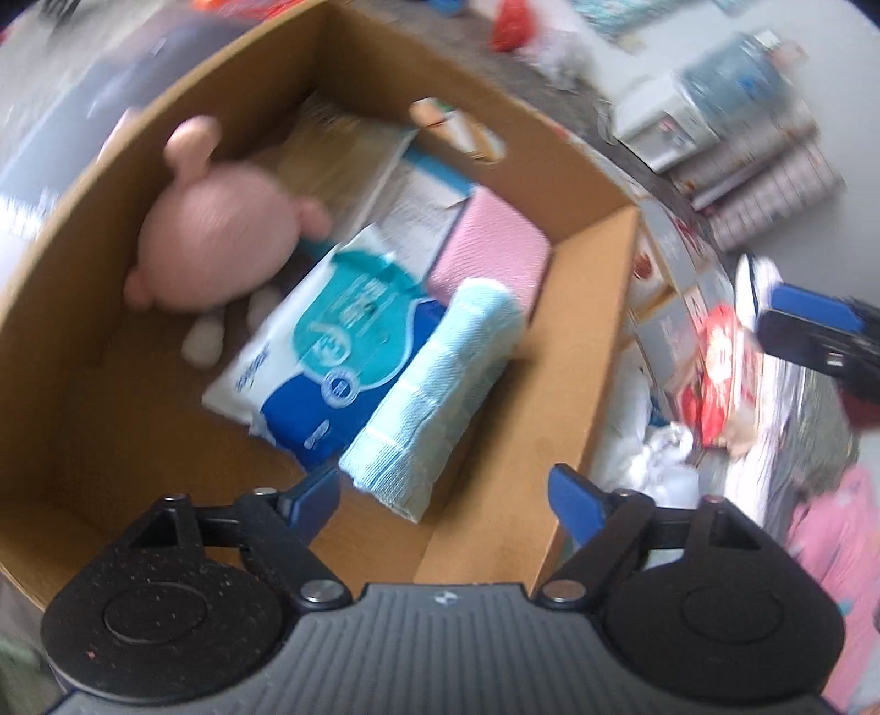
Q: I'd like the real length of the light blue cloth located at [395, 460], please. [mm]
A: around 133 millimeters
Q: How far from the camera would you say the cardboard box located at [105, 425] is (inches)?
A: around 6.9 inches
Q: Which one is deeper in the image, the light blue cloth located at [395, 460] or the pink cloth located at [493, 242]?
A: the pink cloth
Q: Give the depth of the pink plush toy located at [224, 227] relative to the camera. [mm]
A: around 163 millimeters
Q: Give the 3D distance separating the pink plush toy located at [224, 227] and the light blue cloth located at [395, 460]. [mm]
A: around 141 millimeters
